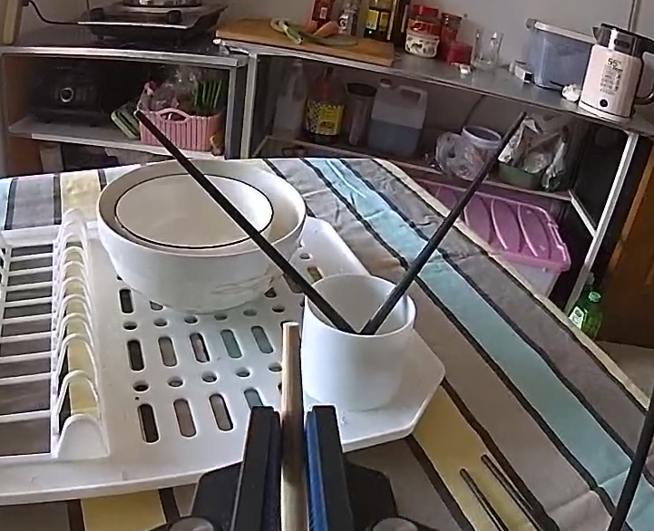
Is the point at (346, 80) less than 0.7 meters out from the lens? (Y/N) N
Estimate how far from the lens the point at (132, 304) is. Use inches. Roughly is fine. About 16 inches from the camera.
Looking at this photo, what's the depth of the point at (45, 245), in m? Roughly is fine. 0.45 meters.
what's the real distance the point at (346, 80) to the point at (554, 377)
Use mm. It comes to 1398 millimeters.
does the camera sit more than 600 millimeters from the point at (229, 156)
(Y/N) Y
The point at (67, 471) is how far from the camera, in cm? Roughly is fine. About 26 centimeters.
